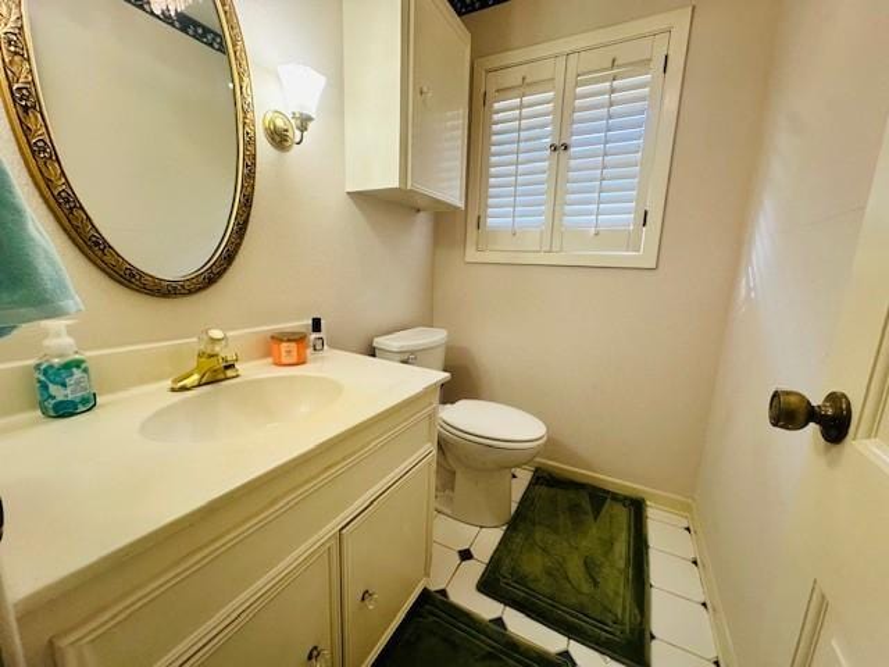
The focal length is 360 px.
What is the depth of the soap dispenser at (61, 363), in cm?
66.7
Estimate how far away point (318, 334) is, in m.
1.18
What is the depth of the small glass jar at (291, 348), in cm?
103.9
